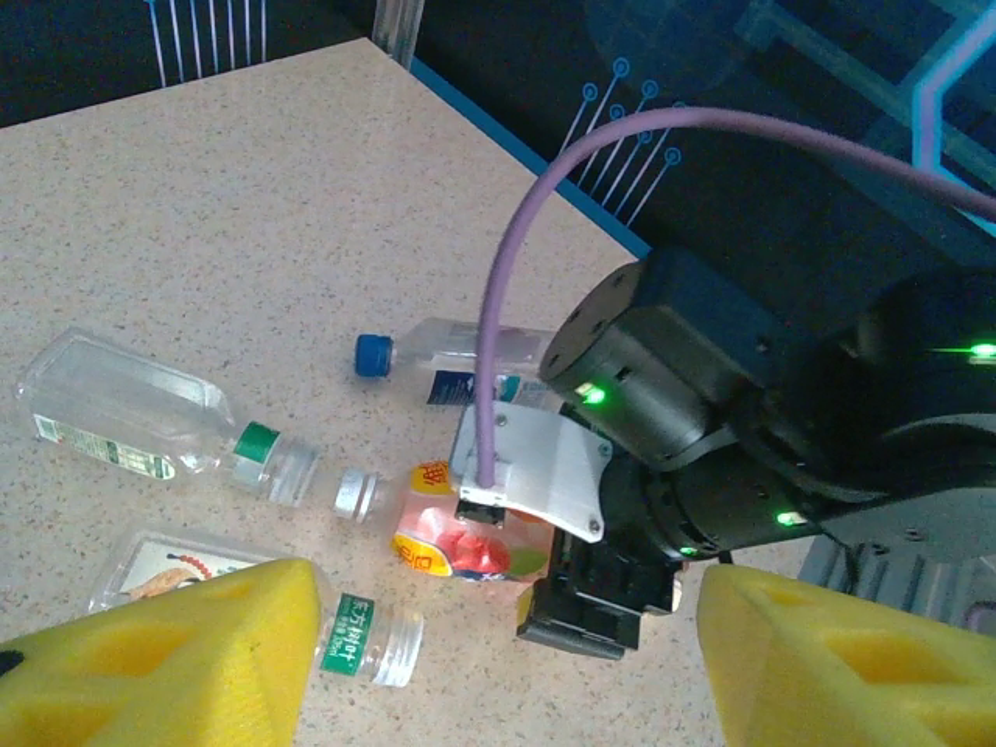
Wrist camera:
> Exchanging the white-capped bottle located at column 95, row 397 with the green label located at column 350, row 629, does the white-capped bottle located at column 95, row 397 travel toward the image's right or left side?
Right
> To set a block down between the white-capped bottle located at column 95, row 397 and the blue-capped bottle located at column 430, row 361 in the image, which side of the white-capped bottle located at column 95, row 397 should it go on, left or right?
Right
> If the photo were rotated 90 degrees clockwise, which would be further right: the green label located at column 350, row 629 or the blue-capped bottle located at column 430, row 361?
The blue-capped bottle
